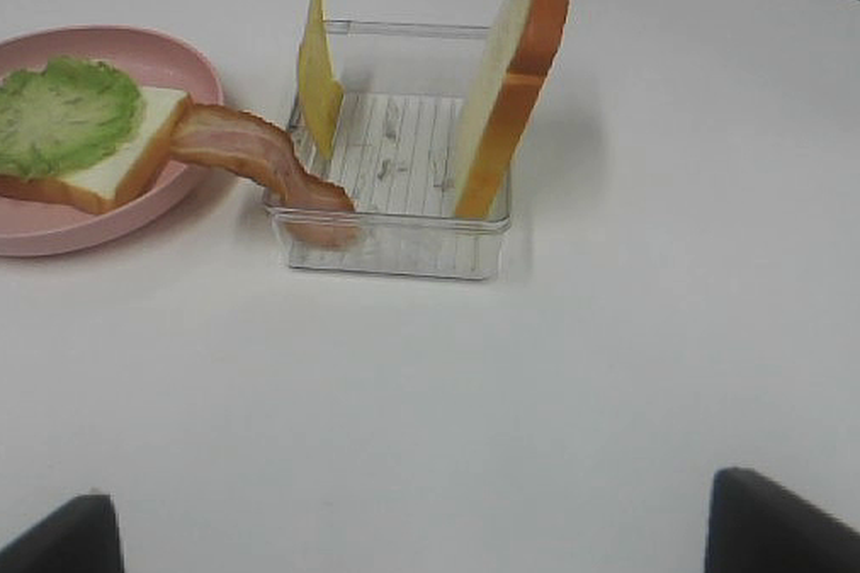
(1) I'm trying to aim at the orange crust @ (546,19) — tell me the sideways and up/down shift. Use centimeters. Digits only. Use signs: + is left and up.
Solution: -8, 6
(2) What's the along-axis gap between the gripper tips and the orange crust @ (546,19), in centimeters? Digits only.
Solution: 33
